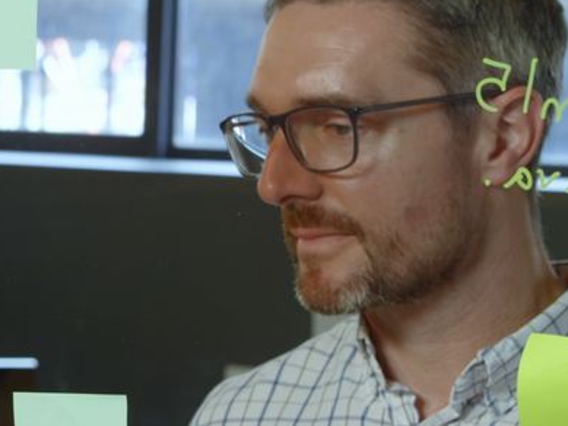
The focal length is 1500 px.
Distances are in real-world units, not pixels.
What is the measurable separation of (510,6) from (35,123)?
0.35 meters

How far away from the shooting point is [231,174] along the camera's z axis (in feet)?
3.35

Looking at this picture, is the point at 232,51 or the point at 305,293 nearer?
the point at 305,293

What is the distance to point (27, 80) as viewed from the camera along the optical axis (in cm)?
101

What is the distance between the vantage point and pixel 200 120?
3.56 feet

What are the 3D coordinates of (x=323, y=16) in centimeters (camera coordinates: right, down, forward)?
(2, -11, 86)

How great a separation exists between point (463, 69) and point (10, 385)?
40cm

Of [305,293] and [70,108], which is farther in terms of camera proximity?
[70,108]

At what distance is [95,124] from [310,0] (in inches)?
11.2

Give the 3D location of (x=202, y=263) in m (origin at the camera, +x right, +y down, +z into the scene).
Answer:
(-0.06, 0.03, 1.03)

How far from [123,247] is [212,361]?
0.36 ft

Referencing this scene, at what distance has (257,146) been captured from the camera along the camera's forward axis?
3.00 feet

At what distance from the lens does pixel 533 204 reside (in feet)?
3.00

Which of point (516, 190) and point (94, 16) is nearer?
point (516, 190)

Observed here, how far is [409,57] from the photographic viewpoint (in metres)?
0.83

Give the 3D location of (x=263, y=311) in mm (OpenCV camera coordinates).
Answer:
(-15, 73, 1112)

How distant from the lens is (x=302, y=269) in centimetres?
87

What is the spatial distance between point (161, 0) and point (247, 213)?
0.22 meters

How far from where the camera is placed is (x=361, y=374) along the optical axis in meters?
0.98

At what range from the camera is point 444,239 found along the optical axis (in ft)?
2.85
